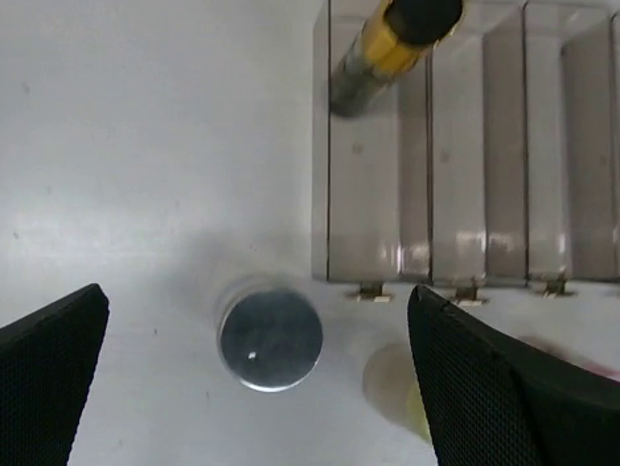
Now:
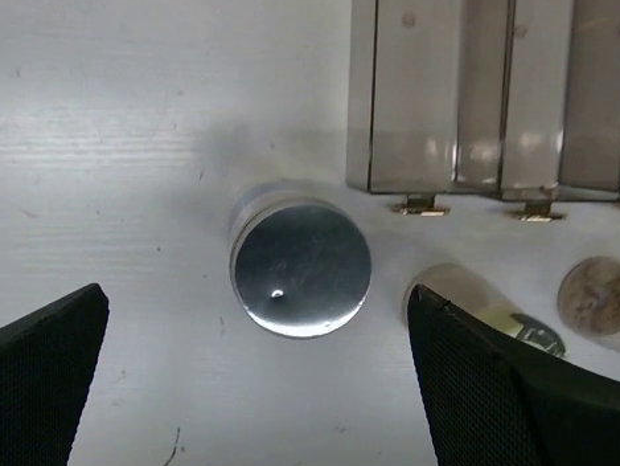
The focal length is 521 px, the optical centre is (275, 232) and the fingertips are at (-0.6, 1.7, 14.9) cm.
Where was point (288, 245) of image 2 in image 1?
[260, 317]
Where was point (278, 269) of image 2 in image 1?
[252, 336]
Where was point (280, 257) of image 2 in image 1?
[254, 327]
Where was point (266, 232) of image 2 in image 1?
[243, 307]
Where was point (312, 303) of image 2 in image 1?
[279, 364]
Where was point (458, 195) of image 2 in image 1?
[401, 283]
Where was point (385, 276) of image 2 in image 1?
[347, 354]
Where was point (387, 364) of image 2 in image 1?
[353, 433]
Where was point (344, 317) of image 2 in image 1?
[304, 376]
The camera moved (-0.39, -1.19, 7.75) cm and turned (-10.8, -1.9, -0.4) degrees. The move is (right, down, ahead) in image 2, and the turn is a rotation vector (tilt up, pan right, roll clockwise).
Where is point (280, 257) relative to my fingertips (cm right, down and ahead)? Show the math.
Same point in image 1: (254, 327)
Lens distortion: small
With the camera's turn undone = (254, 327) rotated by (10.8, 1.9, 0.4) degrees = (271, 228)
Shift in y = 228 - 257 = -29 px
Pixels from centre = 228 - 232 = -4 px
Depth = (focal length * move down - pixels from centre * move ahead) / shift = (521 * (-1.19) - (-4) * 7.75) / (-29) = (-619.99 - (-31)) / (-29) = -588.99 / (-29) = 20.3 cm
Right of the camera = (x - centre x) * depth / focal length = (280 - 275) * 20.3 / 521 = 0.2 cm
Down from the camera = (y - centre y) * depth / focal length = (257 - 232) * 20.3 / 521 = 1.0 cm
From the fingertips = (right, down, depth) - fingertips = (0.2, 1.0, 20.3) - (-0.6, 1.7, 14.9) = (0.8, -0.7, 5.4) cm
Between the fingers? no
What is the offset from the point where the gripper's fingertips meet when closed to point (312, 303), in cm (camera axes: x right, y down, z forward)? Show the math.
Same point in image 1: (279, 364)
Lens distortion: small
With the camera's turn undone = (279, 364) rotated by (10.8, 1.9, 0.4) degrees = (295, 263)
Shift in y = 263 - 303 = -40 px
Pixels from centre = 263 - 232 = 31 px
Depth = (focal length * move down - pixels from centre * move ahead) / shift = (521 * (-1.19) - 31 * 7.75) / (-40) = (-619.99 - 240.25) / (-40) = -860.24 / (-40) = 21.5 cm
Right of the camera = (x - centre x) * depth / focal length = (312 - 275) * 21.5 / 521 = 1.5 cm
Down from the camera = (y - centre y) * depth / focal length = (303 - 232) * 21.5 / 521 = 2.9 cm
From the fingertips = (right, down, depth) - fingertips = (1.5, 2.9, 21.5) - (-0.6, 1.7, 14.9) = (2.1, 1.2, 6.6) cm
Between the fingers? no
